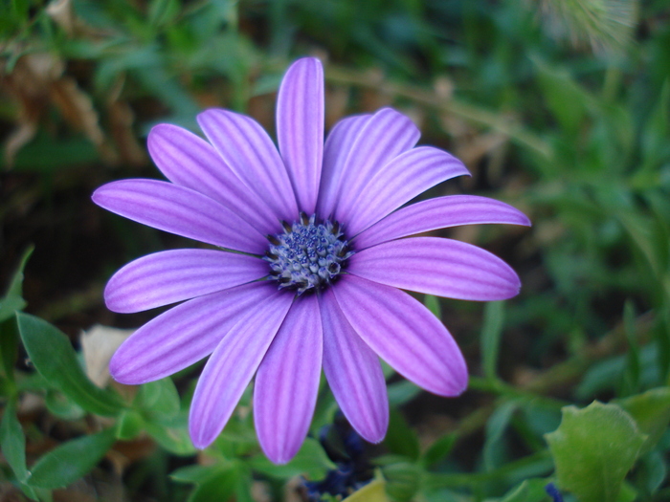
What's the distance from my viewpoint to the point at column 323, row 247?
13.9 cm
What is the true 3D distance from the fallen dry leaf @ column 100, row 350 to the green leaf @ column 63, row 366?
0.8 cm
Could you estimate how far the dark blue disc floret @ column 307, row 254 is from the camera?
13.8 cm
At what distance from the camera does the fallen dry leaf @ column 100, row 350 appear?
13.8 cm
